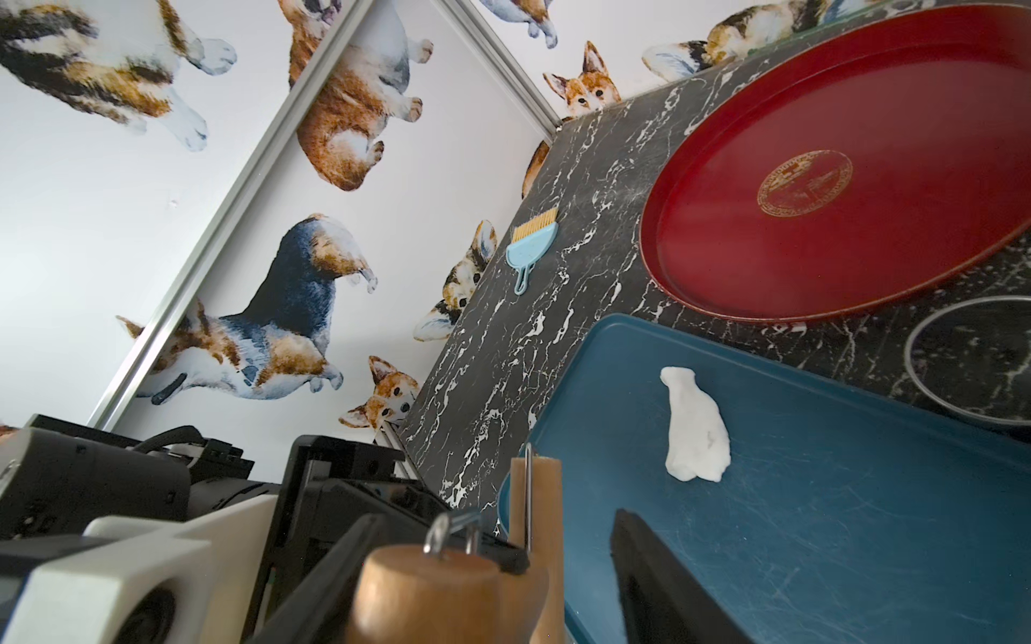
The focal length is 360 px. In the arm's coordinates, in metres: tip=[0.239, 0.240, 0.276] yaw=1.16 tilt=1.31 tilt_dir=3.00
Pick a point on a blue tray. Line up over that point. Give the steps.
Blue tray: at (835, 531)
Where the gripper would land: (781, 617)
Error right in the image ~ 0.049 m
Error up in the image ~ 0.039 m
Image right, in the arm's axes = (cos(yaw), sin(yaw)) = (cos(1.16), sin(1.16)) = (0.399, 0.917)
Image up, in the arm's axes = (-sin(yaw), cos(yaw)) = (-0.917, 0.399)
Move = error right * image right + error up * image up = 0.049 * (0.399, 0.917) + 0.039 * (-0.917, 0.399) = (-0.016, 0.060) m
Target = tip + move = (0.239, 0.240) + (-0.016, 0.060) = (0.223, 0.300) m
Distance to move = sqrt((-0.016)**2 + 0.060**2) = 0.062 m
Lined up before the move (within 0.02 m)? 0.062 >= 0.02, so no
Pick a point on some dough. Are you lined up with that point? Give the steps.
Dough: at (696, 427)
Where the gripper would land: (781, 617)
Error right in the image ~ -0.006 m
Error up in the image ~ 0.119 m
Image right, in the arm's axes = (cos(yaw), sin(yaw)) = (cos(1.16), sin(1.16)) = (0.399, 0.917)
Image up, in the arm's axes = (-sin(yaw), cos(yaw)) = (-0.917, 0.399)
Move = error right * image right + error up * image up = -0.006 * (0.399, 0.917) + 0.119 * (-0.917, 0.399) = (-0.112, 0.042) m
Target = tip + move = (0.239, 0.240) + (-0.112, 0.042) = (0.127, 0.282) m
Distance to move = sqrt((-0.112)**2 + 0.042**2) = 0.120 m
Lined up (within 0.02 m)? 0.120 >= 0.02, so no
